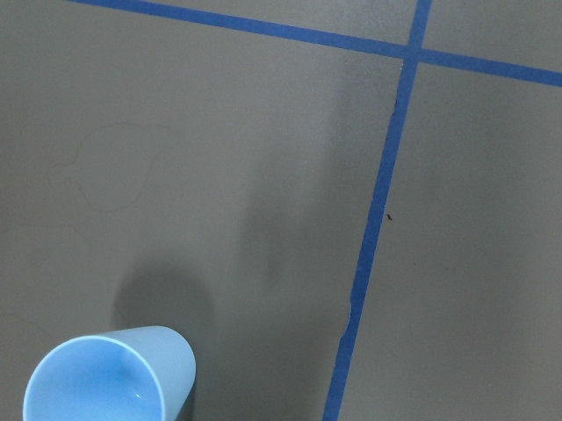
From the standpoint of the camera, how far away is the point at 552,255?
0.885 feet

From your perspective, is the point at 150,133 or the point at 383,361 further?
the point at 150,133

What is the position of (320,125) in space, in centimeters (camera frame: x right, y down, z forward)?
(2.9, -6.0, 29.3)

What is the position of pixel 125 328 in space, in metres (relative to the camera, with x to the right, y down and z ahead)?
(-0.113, 0.087, 0.294)

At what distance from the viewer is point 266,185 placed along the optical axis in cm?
29.3

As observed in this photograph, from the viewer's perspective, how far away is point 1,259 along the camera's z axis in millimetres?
309

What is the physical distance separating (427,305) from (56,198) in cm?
28.2

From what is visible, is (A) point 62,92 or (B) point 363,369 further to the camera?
(A) point 62,92

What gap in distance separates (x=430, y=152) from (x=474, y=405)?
172mm

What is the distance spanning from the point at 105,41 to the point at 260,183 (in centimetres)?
16.9

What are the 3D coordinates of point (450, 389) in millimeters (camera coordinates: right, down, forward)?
(112, 120, 268)

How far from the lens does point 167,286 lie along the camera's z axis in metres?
0.293

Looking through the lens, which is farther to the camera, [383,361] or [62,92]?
[62,92]

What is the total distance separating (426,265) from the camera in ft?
0.908

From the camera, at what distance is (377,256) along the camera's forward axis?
281mm

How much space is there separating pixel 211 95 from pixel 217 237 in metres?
0.107

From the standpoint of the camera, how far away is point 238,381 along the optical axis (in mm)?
282

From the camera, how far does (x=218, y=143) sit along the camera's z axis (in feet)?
0.984

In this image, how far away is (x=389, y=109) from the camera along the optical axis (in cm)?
28.9

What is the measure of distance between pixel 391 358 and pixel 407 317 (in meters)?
0.029

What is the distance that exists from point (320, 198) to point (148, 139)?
137 mm
